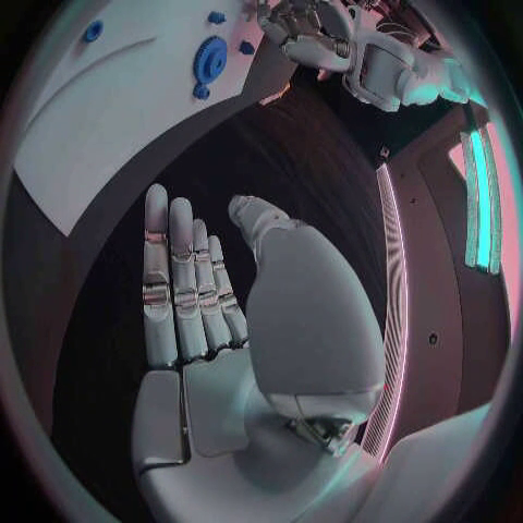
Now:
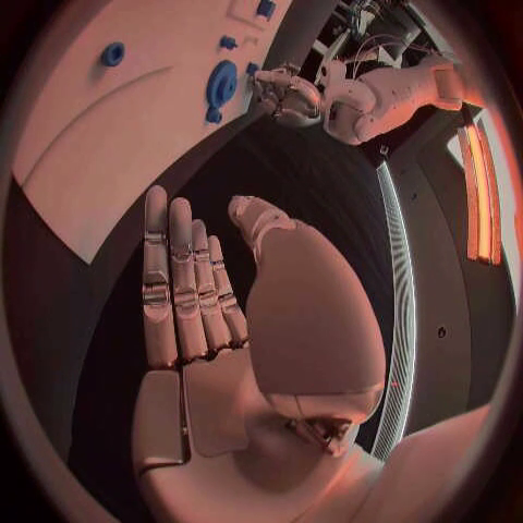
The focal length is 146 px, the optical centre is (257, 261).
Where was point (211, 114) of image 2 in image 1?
[199, 90]
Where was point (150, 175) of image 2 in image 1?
[132, 147]
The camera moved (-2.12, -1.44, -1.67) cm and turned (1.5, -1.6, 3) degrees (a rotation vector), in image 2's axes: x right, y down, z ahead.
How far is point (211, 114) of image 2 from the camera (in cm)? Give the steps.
Match in image 1: (199, 90)
Lens distortion: too large to triangulate
Estimated depth ≈ 17.6 cm
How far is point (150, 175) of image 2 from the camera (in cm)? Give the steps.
Match in image 1: (132, 147)
Lens distortion: too large to triangulate
Estimated depth ≈ 14.5 cm
